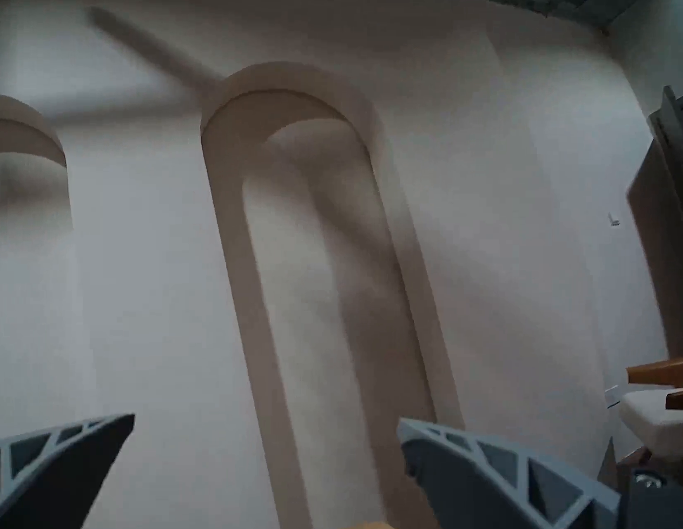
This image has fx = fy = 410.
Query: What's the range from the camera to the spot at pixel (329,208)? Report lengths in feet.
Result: 6.0
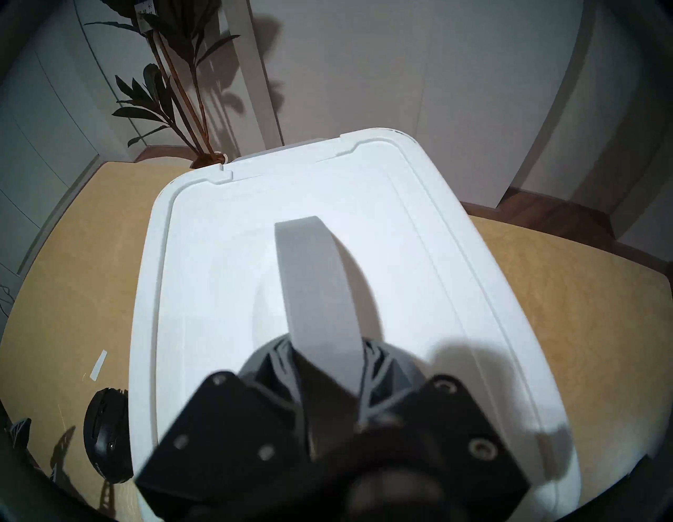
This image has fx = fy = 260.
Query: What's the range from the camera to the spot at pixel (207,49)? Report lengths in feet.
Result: 3.2
